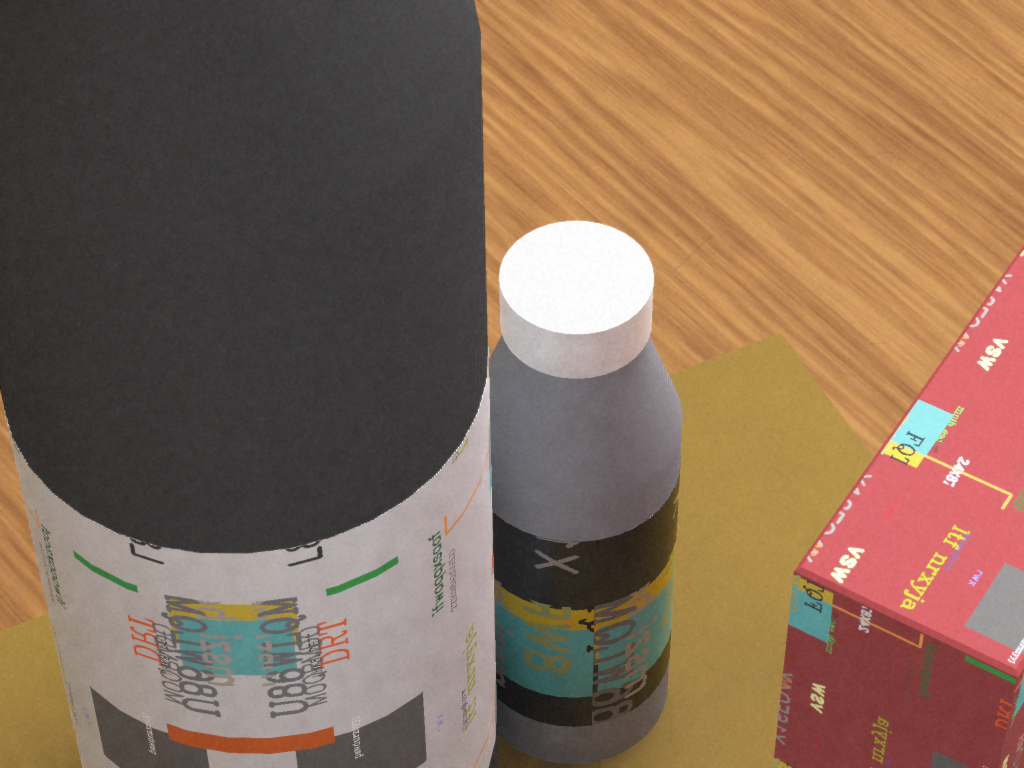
How far is the bottle @ (x=581, y=496) from me, looking through this camera? [inches] 22.8 inches from the camera.
Who's farther from the camera here, the spot at (x=547, y=269) or the spot at (x=353, y=404)? The spot at (x=547, y=269) is the more distant one.
Report the depth value at the spot at (x=770, y=322). [inches] I'd estimate 61.0 inches.
Estimate how far from the lens the spot at (x=177, y=55) is. [inches] About 16.8 inches from the camera.
How much is the distance from the spot at (x=548, y=29) to the spot at (x=177, y=55)? [inches] Just about 50.7 inches.
